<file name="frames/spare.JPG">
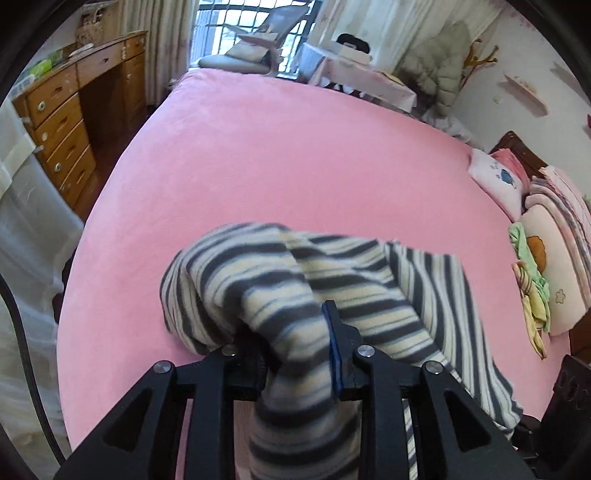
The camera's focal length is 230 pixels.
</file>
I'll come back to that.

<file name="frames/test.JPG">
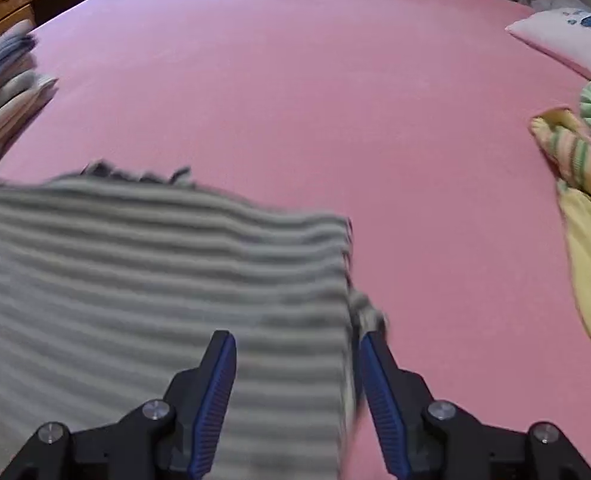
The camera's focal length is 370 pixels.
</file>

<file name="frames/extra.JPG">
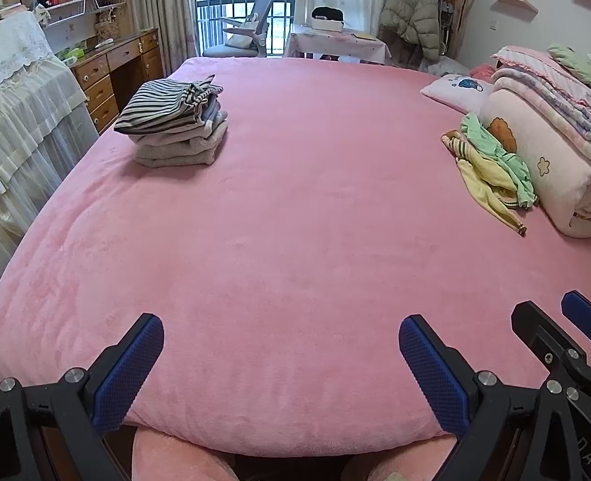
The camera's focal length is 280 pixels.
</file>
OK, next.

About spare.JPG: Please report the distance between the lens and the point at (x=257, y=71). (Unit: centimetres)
The depth of the point at (x=257, y=71) is 101.5cm.
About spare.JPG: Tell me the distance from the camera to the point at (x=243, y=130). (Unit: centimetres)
The range from the camera to the point at (x=243, y=130) is 50.1cm.
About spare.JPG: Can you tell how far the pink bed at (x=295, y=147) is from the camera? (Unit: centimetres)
The range from the camera to the pink bed at (x=295, y=147) is 51.3cm.
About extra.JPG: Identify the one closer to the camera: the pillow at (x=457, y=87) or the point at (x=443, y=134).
Between the pillow at (x=457, y=87) and the point at (x=443, y=134), the lens is nearest to the point at (x=443, y=134).
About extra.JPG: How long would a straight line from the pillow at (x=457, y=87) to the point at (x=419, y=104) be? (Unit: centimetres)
Measured in 3D, the distance from the pillow at (x=457, y=87) to the point at (x=419, y=104) is 26.4cm.
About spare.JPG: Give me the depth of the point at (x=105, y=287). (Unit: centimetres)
From where the picture was taken, the point at (x=105, y=287) is about 23.2cm away.
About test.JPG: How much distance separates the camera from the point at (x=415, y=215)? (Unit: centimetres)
The point at (x=415, y=215) lies at roughly 32.4cm from the camera.
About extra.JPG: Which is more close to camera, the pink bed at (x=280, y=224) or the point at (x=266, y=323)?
Of the two, the pink bed at (x=280, y=224) and the point at (x=266, y=323), the one nearest the camera is the point at (x=266, y=323).
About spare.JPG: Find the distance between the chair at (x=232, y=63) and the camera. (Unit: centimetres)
From the lens, the chair at (x=232, y=63) is about 101.1cm away.
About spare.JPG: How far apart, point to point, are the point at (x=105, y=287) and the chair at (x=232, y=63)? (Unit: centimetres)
The actual distance between the point at (x=105, y=287) and the chair at (x=232, y=63) is close to 143.4cm.
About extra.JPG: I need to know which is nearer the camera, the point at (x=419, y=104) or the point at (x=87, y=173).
The point at (x=419, y=104) and the point at (x=87, y=173) differ in depth, and the closer of them is the point at (x=87, y=173).
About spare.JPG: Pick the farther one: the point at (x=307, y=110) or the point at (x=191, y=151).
Of the point at (x=307, y=110) and the point at (x=191, y=151), the one farther from the camera is the point at (x=307, y=110).
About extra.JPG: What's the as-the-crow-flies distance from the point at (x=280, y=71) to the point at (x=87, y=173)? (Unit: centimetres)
The Euclidean distance from the point at (x=280, y=71) to the point at (x=87, y=173) measures 103.1cm.
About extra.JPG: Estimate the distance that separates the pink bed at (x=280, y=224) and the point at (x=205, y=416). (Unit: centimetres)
Taking depth into account, the pink bed at (x=280, y=224) and the point at (x=205, y=416) are 38.1cm apart.
